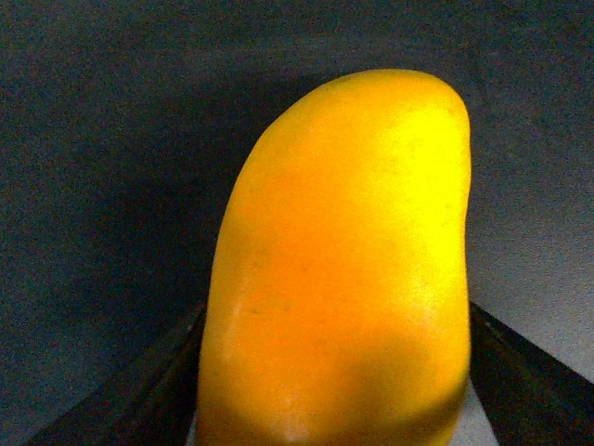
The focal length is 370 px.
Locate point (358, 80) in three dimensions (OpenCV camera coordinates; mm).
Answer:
(13, -32, 81)

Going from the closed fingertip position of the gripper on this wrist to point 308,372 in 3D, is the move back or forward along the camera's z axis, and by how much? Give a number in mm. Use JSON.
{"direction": "back", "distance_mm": 33}

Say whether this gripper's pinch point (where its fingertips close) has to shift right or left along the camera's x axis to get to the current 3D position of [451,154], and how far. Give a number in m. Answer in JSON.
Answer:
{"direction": "right", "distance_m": 0.024}

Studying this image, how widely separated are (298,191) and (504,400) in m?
0.062

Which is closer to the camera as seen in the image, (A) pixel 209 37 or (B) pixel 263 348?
(B) pixel 263 348

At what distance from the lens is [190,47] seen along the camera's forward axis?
0.399ft

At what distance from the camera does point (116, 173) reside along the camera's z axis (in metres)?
0.119

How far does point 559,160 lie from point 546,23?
46mm

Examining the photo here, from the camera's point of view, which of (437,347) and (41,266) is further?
(41,266)

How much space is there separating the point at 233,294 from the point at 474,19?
0.395 ft

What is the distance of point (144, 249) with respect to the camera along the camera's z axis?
117mm

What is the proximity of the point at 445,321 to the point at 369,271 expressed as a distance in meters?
0.019

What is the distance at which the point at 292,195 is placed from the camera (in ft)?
0.234

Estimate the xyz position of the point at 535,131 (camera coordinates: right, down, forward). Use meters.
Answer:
(0.078, -0.031, 0.120)

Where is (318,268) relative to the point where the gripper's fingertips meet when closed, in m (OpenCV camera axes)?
(-0.004, -0.015, -0.031)

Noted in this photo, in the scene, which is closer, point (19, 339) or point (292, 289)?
point (292, 289)

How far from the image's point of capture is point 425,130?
2.88 inches

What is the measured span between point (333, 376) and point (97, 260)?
88mm

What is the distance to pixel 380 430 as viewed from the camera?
0.217 ft

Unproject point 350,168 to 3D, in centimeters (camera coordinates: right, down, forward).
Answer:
(1.0, -1.1, 7.0)

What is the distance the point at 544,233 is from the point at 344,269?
8.6 cm

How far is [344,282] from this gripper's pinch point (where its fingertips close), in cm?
3.4

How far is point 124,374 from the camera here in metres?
0.070

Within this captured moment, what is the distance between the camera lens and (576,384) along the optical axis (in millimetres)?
68

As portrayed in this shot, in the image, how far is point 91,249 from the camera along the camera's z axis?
4.63 inches
